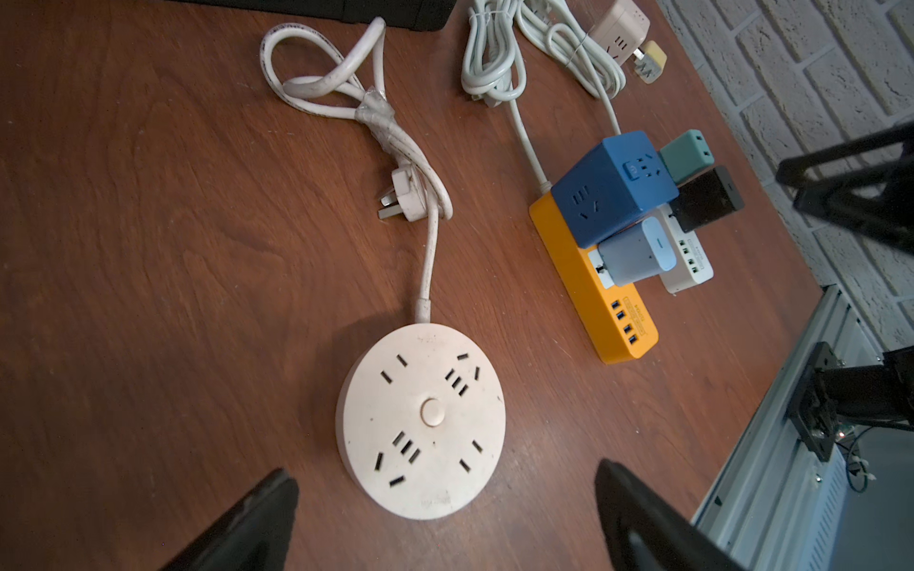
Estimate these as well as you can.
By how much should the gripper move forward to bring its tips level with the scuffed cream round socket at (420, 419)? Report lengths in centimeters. About 6.7 centimeters
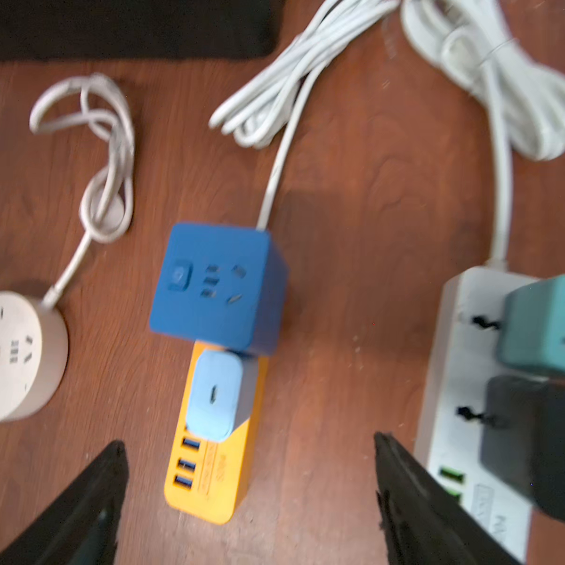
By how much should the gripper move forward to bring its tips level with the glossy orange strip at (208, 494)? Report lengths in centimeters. About 5.5 centimeters
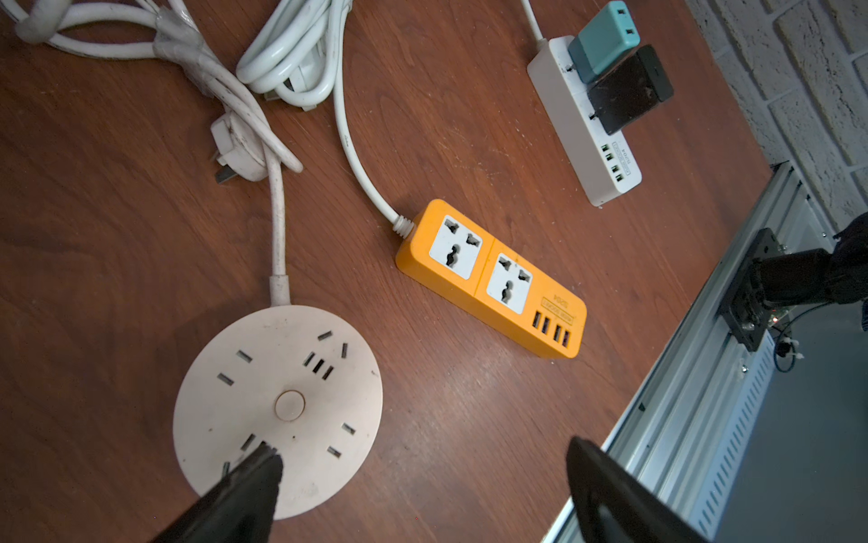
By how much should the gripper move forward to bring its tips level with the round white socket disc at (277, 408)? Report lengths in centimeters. About 4.8 centimeters
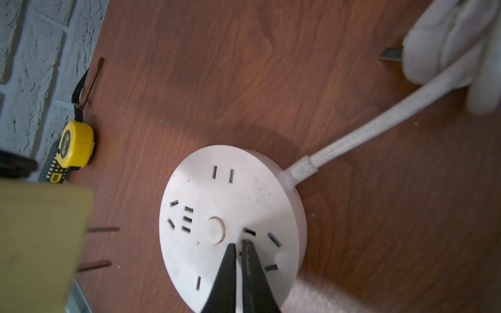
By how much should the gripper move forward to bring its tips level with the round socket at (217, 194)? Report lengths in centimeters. About 2.0 centimeters
